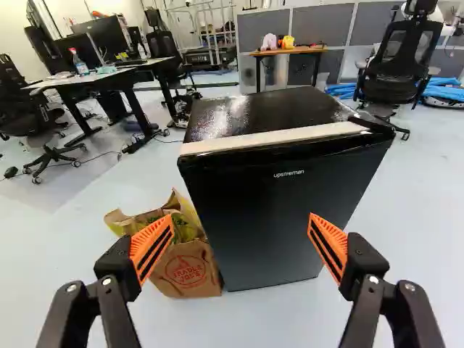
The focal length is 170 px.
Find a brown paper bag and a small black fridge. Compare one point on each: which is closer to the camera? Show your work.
Brown paper bag: at (185, 273), depth: about 78.6 cm
Small black fridge: at (268, 159), depth: about 36.0 cm
Depths: 36.0 < 78.6
Closer: small black fridge
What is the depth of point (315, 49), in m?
2.246
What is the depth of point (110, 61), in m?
1.763
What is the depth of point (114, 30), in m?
1.634
